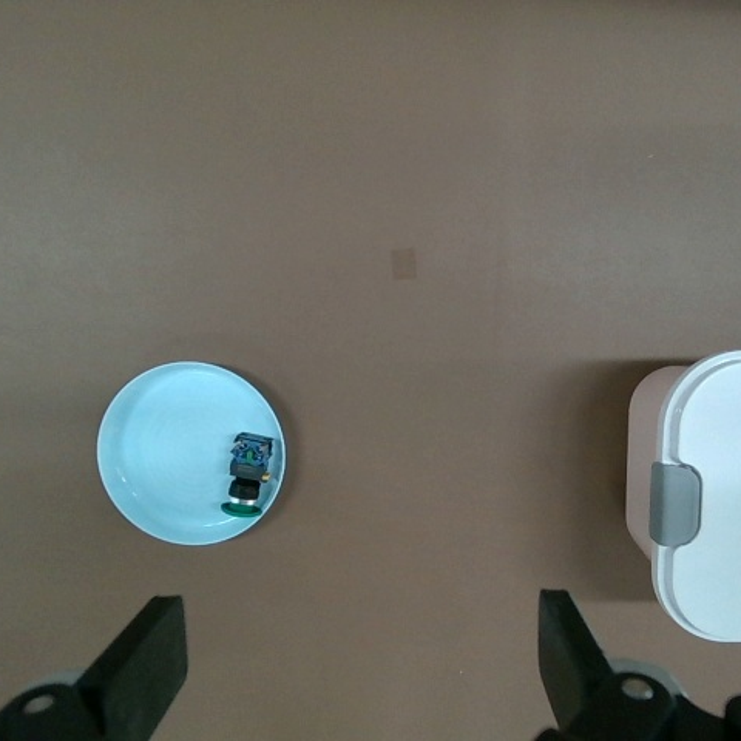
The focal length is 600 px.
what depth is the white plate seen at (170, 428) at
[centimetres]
Approx. 59.6 cm

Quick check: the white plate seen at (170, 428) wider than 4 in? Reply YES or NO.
YES

